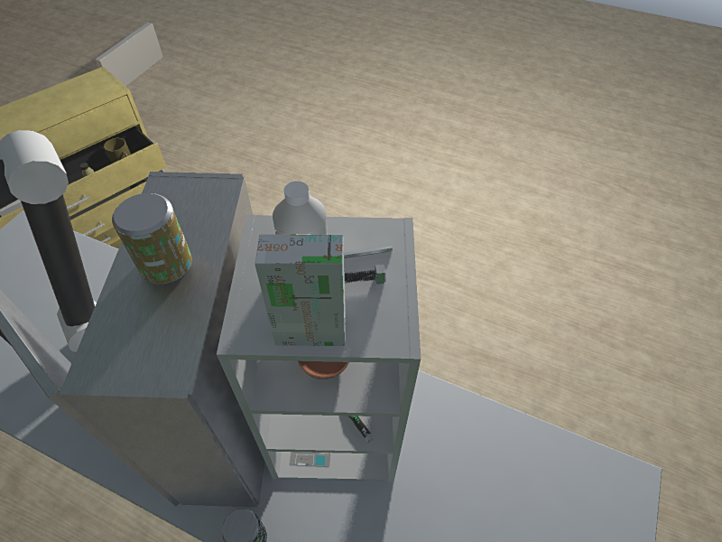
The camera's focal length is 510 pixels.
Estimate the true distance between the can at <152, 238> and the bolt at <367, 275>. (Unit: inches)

11.0

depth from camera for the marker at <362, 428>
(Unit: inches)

37.0

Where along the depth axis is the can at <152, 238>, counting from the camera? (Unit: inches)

25.1

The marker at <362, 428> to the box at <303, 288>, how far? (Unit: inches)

18.9

